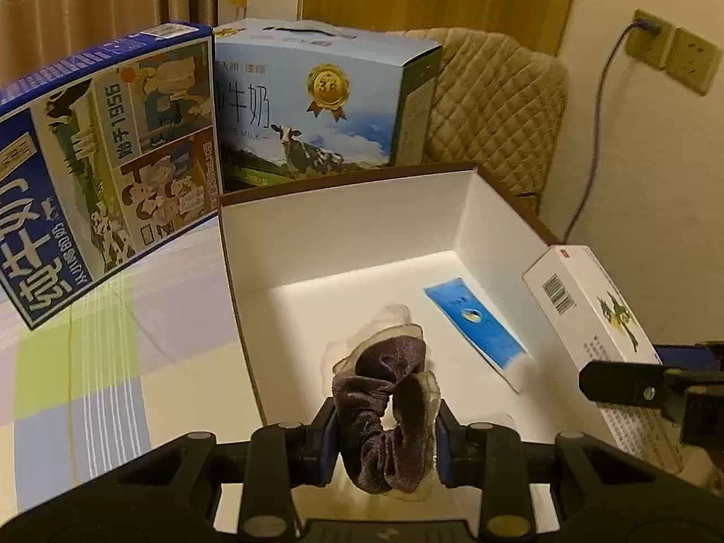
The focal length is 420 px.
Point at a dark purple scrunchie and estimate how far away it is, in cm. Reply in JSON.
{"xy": [380, 459], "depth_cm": 13.2}
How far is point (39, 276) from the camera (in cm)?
30.1
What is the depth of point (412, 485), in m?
0.130
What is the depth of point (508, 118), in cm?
64.3
